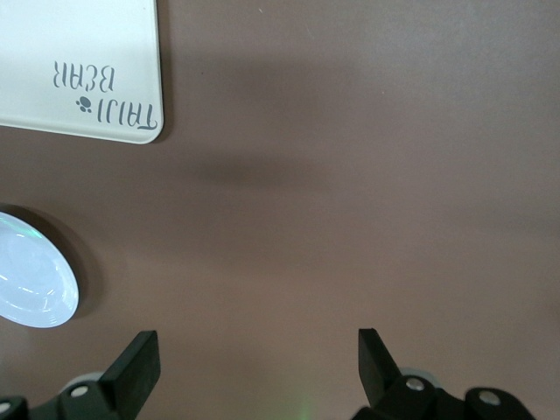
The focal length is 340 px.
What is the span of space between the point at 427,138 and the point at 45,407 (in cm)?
37.5

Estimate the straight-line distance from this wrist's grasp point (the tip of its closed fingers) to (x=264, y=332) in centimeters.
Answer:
38.4

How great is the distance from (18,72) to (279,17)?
1.091 ft

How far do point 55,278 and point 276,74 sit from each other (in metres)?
0.471

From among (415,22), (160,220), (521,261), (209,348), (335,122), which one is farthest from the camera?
(209,348)

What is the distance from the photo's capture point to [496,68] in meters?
0.326

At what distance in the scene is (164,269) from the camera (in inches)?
20.04

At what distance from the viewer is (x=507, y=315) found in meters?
0.437

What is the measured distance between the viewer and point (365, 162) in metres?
0.387

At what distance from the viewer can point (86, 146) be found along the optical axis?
0.444 metres

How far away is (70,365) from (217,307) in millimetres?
377

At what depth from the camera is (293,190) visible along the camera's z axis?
1.371 feet

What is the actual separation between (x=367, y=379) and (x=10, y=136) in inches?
21.57

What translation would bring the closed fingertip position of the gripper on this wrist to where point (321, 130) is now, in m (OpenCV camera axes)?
(0.055, -0.150, 0.217)

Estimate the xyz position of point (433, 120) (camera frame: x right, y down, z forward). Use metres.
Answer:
(0.160, -0.096, 0.355)

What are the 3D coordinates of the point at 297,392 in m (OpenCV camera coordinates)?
(0.027, 0.307, 0.570)

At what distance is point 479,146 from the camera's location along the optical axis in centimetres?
35.8

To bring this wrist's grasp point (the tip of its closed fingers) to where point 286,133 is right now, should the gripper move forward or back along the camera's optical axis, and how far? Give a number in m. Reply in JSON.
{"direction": "forward", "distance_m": 0.226}

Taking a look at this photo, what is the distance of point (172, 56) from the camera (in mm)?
376

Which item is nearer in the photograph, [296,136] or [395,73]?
[395,73]

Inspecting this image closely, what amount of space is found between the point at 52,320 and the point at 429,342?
59.5 centimetres

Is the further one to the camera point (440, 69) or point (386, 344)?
point (386, 344)

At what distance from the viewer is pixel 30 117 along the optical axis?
0.438 m

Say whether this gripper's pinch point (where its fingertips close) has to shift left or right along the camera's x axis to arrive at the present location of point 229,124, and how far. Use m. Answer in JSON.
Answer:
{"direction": "left", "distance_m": 0.051}

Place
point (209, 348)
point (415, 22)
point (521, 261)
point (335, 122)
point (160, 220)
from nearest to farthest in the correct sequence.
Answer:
point (415, 22) < point (335, 122) < point (521, 261) < point (160, 220) < point (209, 348)

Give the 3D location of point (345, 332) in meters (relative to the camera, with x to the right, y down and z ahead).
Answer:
(0.093, 0.179, 0.497)

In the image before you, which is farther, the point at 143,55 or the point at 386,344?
the point at 386,344
